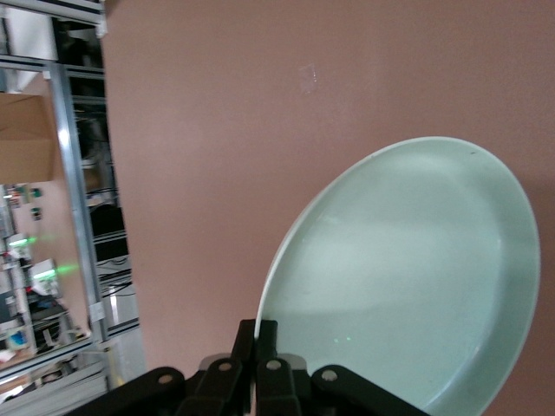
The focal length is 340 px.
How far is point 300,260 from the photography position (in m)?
0.147

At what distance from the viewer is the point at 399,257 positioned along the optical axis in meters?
0.160

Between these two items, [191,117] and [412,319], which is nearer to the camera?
[412,319]

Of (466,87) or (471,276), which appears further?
(466,87)

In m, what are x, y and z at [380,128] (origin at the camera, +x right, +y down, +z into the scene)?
(0.096, -0.080, 0.323)

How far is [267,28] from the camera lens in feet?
1.333

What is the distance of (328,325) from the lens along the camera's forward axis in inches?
6.20

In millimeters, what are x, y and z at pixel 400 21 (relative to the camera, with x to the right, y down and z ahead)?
(105, -167, 291)

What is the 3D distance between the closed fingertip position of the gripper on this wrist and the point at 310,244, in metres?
0.056

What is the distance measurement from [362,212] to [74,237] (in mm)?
1564

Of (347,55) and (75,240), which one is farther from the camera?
(75,240)

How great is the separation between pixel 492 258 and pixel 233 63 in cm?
40.9

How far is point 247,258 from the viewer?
1.702 feet

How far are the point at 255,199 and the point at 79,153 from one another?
1.205 meters

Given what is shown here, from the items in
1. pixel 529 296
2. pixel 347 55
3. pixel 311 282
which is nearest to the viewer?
pixel 311 282

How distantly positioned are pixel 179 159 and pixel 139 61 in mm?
236

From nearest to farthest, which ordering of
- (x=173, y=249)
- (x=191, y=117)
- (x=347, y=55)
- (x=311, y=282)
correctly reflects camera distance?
(x=311, y=282) < (x=347, y=55) < (x=191, y=117) < (x=173, y=249)

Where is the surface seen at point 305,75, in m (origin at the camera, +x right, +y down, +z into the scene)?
(0.029, -0.153, 0.377)

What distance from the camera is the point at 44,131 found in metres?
1.432

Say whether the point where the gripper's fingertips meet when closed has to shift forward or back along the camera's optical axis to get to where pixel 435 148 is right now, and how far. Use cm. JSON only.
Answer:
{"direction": "back", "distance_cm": 1.9}

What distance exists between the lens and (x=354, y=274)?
0.156 meters

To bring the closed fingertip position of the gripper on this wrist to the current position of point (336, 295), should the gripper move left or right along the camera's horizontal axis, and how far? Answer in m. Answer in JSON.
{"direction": "right", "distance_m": 0.037}

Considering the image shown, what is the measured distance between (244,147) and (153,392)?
403 mm

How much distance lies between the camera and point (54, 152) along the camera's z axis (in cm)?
143.2

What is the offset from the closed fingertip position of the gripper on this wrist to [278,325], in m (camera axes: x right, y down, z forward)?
(0.010, -0.009, -0.007)

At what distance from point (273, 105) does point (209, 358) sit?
0.350 meters

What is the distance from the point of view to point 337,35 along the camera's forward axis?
338 millimetres
